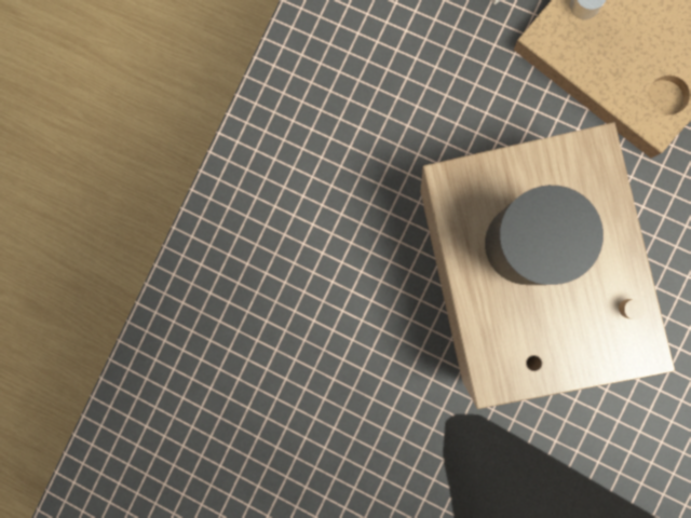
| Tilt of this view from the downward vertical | 6 degrees |
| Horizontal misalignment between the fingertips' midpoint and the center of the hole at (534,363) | 8.5cm |
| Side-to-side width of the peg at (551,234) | 3.5cm |
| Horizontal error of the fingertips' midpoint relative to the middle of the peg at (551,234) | 9.2cm |
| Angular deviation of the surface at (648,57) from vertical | 90 degrees |
